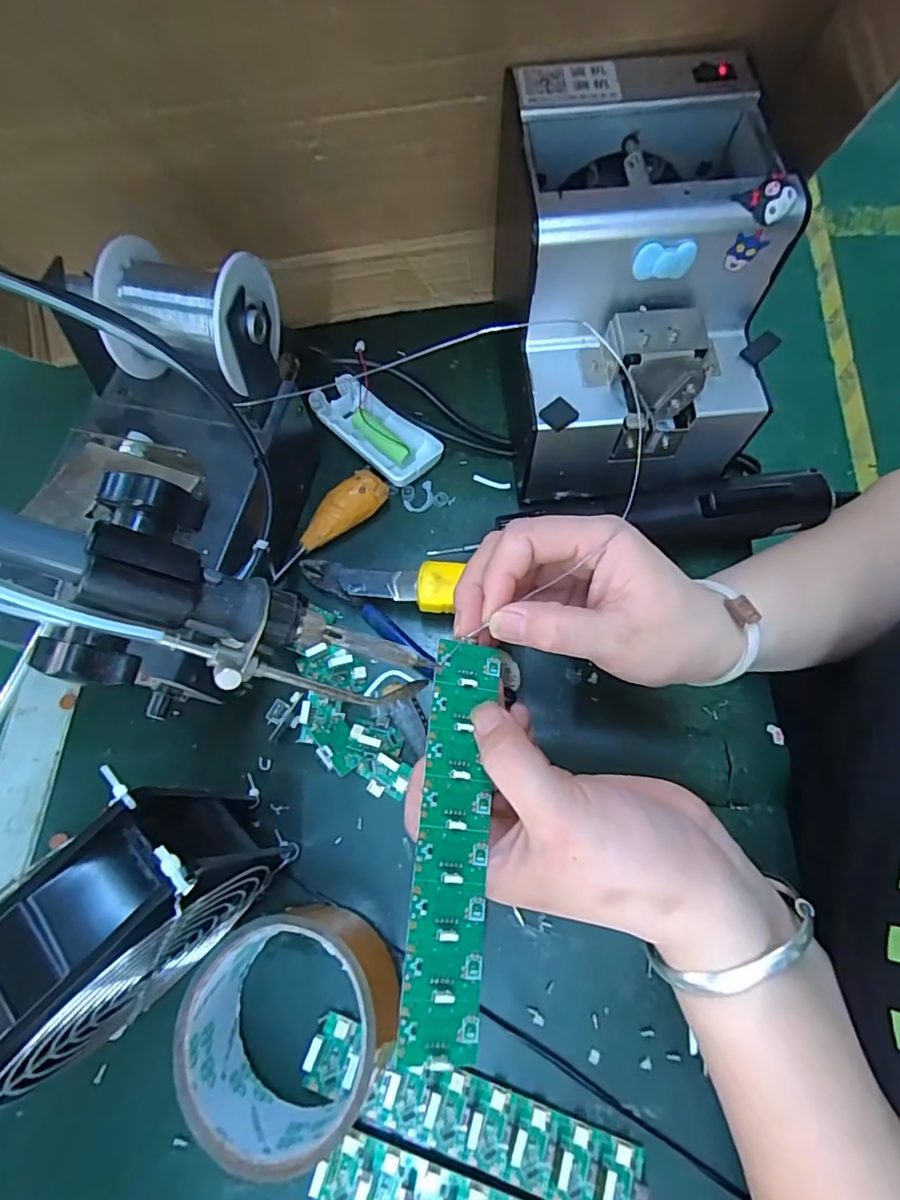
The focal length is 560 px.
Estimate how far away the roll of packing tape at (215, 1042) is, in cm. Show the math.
Edge pixels: (291, 908), (291, 1180)
True size parallel to the image plane ≈ 12.4 cm
Apparent size = 1180 - 908 = 272 px
Distance = focal length × true size / apparent size = 560 × 12.4 / 272 = 25.5 cm
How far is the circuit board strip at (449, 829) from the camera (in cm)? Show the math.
Edge pixels: (463, 642), (435, 1062)
True size parallel to the image plane ≈ 17.2 cm
Apparent size = √((463 - 435)² + (1062 - 642)²) = 421 px
Distance = focal length × true size / apparent size = 560 × 17.2 / 421 = 22.9 cm
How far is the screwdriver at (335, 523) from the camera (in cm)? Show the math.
Edge pixels: (274, 574), (389, 494)
True size parallel to the image plane ≈ 8.9 cm
Apparent size = √((389 - 274)² + (574 - 494)²) = 140 px
Distance = focal length × true size / apparent size = 560 × 8.9 / 140 = 35.6 cm
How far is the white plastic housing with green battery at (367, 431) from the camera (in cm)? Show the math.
Edge pixels: (315, 390), (417, 479)
True size parallel to the image plane ≈ 9.2 cm
Apparent size = √((417 - 315)² + (479 - 390)²) = 135 px
Distance = focal length × true size / apparent size = 560 × 9.2 / 135 = 38.2 cm
